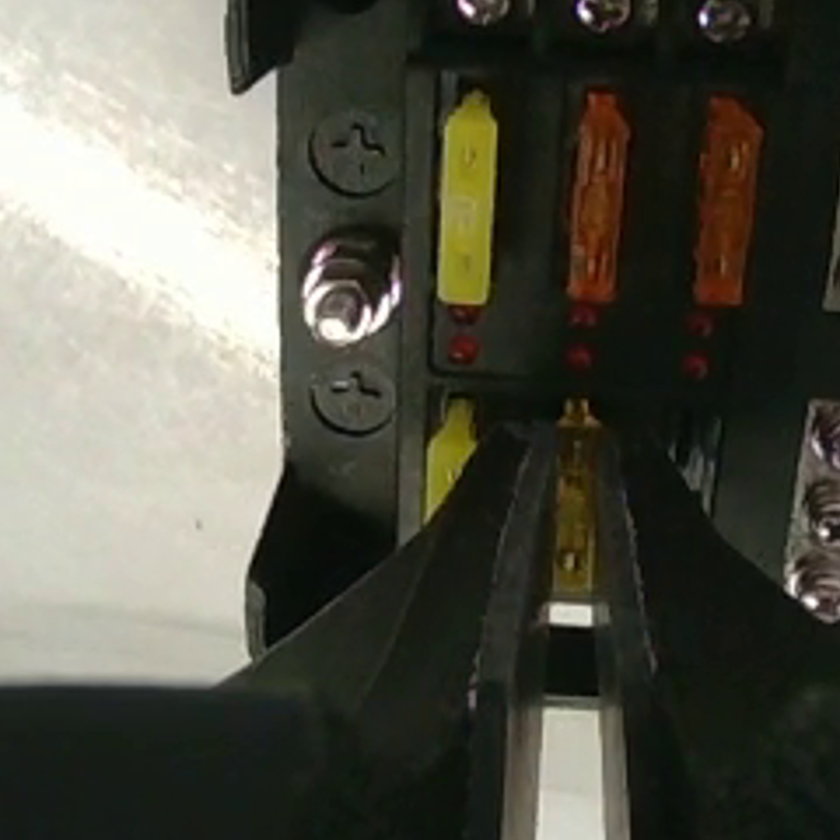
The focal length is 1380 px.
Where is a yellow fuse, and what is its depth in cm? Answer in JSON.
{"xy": [467, 138], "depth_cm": 13.8}
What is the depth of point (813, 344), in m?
0.148
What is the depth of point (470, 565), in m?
0.100
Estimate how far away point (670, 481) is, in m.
0.123
